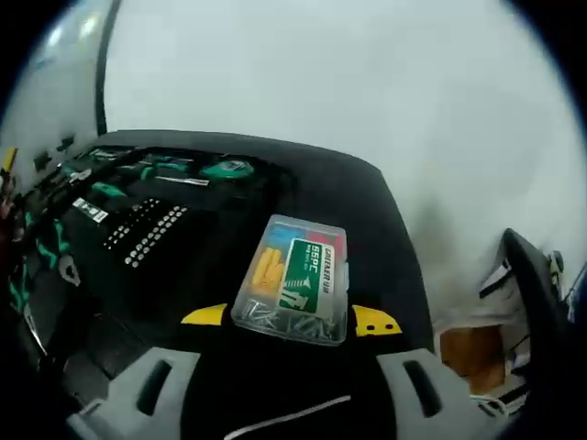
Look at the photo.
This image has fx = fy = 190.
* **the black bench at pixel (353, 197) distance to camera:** 26.2 centimetres
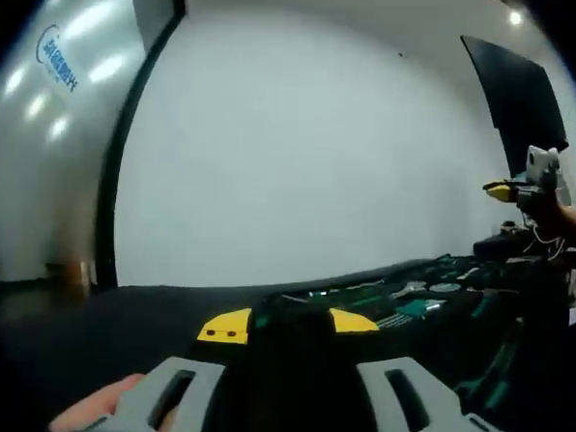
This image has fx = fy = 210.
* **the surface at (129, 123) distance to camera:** 54.8 centimetres
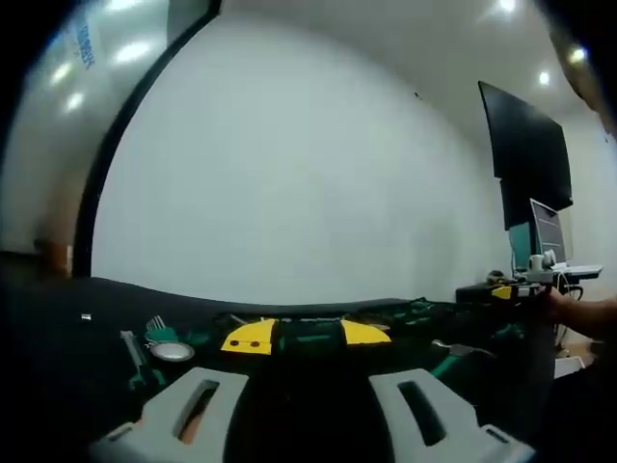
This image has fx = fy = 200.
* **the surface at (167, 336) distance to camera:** 19.6 centimetres
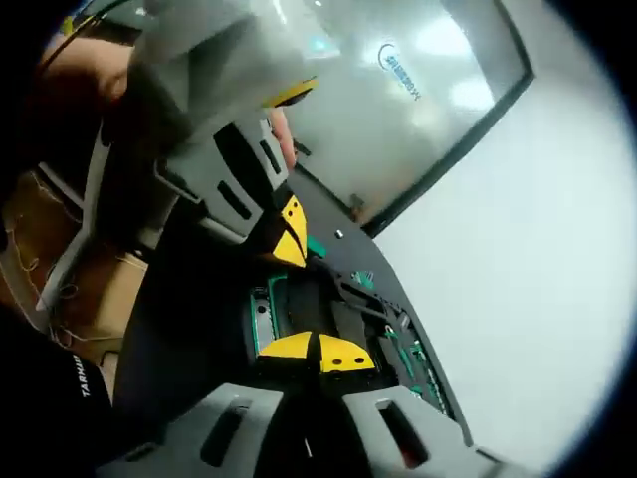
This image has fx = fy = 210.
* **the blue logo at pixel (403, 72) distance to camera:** 51.8 centimetres
